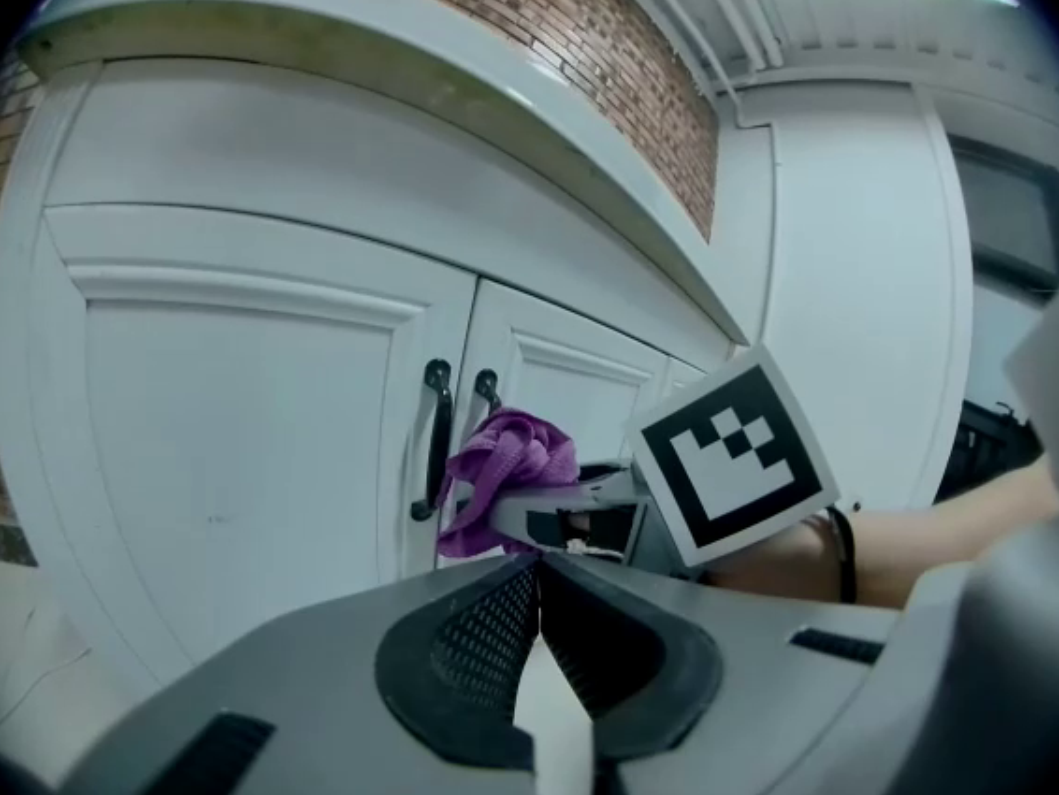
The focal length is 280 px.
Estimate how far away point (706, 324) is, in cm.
42.9
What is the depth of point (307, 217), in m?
0.103
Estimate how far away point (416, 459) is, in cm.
19.0
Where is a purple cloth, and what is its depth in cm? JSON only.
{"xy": [517, 448], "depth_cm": 16.9}
